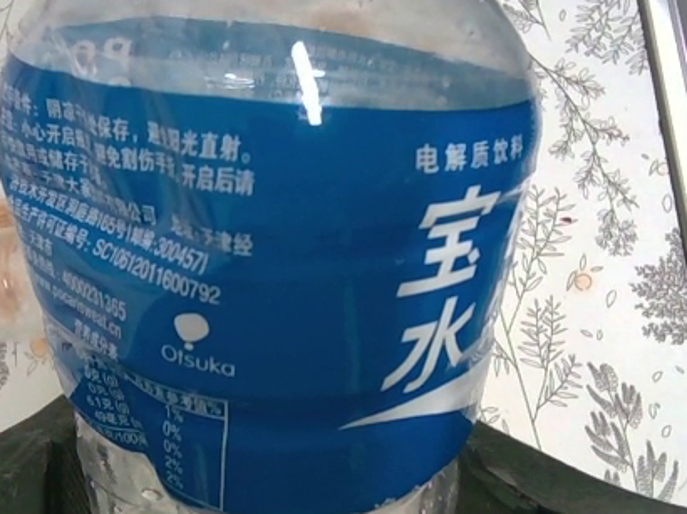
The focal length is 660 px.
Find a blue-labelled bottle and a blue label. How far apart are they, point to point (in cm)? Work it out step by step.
Blue-labelled bottle: pixel (267, 118), depth: about 5.5 cm
Blue label: pixel (267, 277), depth: about 5.9 cm
Offset in the image plane: about 1.3 cm
Depth offset = 5.9 - 5.5 = 0.4 cm
Straight-line distance = sqrt(offset in the image plane^2 + depth offset^2) = sqrt(1.3^2 + 0.4^2) = 1.4 cm
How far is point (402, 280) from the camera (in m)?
0.062
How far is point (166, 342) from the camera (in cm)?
6.5
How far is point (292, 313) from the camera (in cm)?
6.1
